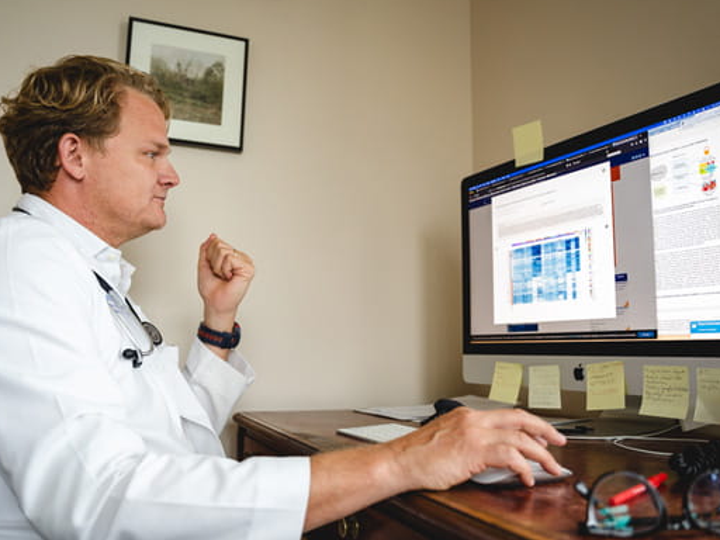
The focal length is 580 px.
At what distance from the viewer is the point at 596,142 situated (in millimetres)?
1102

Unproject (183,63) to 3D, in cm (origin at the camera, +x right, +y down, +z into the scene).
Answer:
(-46, -54, 150)

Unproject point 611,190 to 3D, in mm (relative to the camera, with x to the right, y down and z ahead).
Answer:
(448, -142, 1066)

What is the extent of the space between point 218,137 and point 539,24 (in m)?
0.92

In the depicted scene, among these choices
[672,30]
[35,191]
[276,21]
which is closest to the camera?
[35,191]

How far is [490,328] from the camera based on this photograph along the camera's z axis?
133cm

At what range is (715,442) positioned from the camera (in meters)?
0.80

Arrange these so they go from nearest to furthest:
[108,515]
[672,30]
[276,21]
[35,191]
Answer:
[108,515], [35,191], [672,30], [276,21]

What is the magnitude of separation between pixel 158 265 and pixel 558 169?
0.96 metres

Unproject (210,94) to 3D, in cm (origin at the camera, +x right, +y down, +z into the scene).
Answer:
(-40, -46, 152)

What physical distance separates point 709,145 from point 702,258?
17 cm

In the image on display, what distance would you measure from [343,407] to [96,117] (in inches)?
38.1

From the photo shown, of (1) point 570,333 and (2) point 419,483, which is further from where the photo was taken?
(1) point 570,333

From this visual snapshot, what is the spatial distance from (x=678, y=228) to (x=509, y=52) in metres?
0.97

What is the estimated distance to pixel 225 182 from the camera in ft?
5.02

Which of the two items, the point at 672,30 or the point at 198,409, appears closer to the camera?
the point at 198,409

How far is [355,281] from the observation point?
164 cm

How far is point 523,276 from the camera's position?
4.07 feet

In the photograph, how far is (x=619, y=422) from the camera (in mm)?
1187

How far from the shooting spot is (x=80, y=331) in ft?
2.20

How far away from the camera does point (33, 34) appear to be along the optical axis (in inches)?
54.4

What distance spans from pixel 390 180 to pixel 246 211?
1.46 feet

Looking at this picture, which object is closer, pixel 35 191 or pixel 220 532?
pixel 220 532
